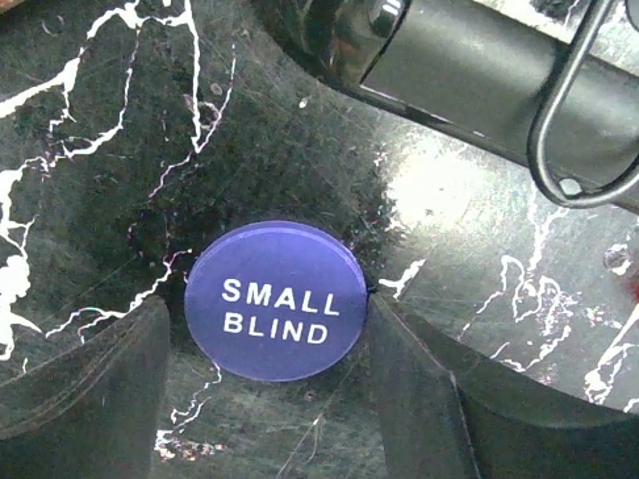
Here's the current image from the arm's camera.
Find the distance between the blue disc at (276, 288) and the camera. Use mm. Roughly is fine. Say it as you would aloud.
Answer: one hundred forty-three millimetres
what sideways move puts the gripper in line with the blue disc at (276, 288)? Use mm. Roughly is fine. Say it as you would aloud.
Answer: right by eight millimetres
